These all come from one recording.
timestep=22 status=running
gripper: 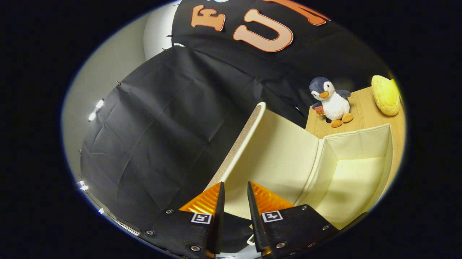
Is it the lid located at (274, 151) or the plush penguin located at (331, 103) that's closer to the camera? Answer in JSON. {"value": "lid"}
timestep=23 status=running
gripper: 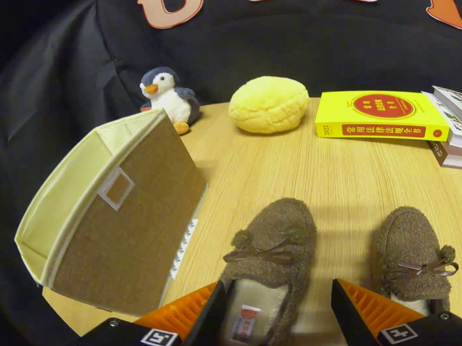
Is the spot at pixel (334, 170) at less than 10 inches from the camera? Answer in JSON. {"value": false}
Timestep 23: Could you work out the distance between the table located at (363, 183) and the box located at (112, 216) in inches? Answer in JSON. {"value_in": 13.4}
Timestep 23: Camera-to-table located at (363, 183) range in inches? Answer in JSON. {"value_in": 11.3}
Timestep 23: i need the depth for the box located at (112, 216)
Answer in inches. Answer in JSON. {"value_in": 7.7}
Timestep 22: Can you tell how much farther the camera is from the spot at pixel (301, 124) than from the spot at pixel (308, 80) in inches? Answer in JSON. {"value_in": 11.0}
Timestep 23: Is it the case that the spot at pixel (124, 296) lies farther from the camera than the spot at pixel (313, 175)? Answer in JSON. {"value": false}
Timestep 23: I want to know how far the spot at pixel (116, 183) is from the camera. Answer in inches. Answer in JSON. {"value_in": 8.0}
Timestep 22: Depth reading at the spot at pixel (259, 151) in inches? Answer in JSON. {"value_in": 7.3}
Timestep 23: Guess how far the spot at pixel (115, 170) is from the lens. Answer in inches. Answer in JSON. {"value_in": 8.0}
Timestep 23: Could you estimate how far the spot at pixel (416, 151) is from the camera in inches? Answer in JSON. {"value_in": 11.6}
